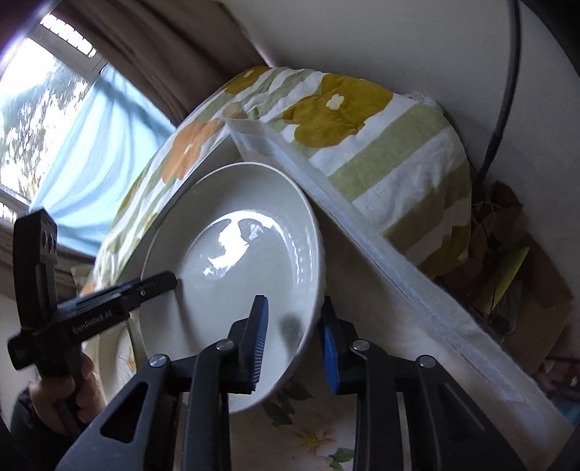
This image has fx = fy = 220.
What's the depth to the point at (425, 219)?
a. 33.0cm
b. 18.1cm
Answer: a
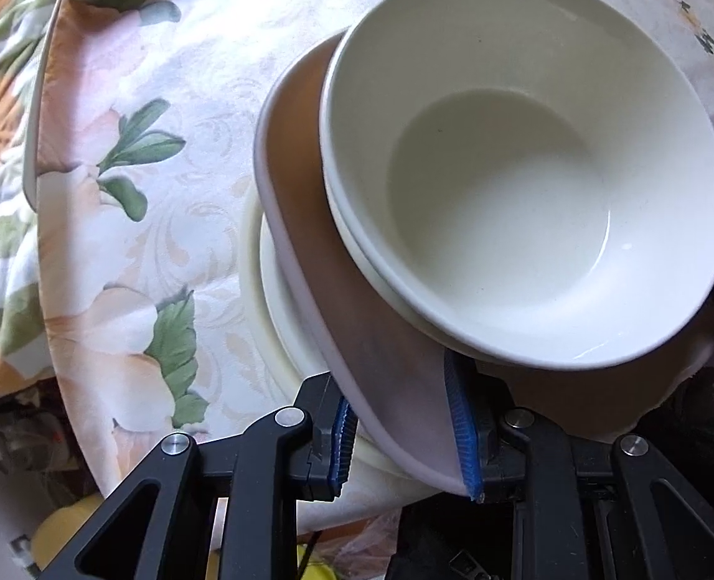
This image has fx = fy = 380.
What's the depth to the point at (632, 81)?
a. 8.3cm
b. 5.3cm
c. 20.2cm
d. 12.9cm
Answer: a
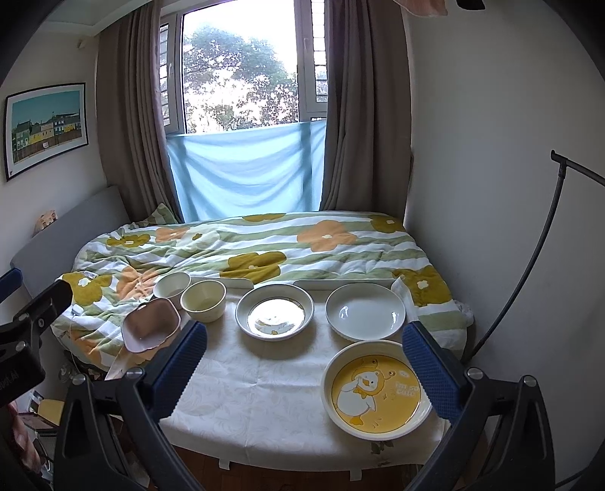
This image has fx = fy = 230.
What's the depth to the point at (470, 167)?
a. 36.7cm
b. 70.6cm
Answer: b
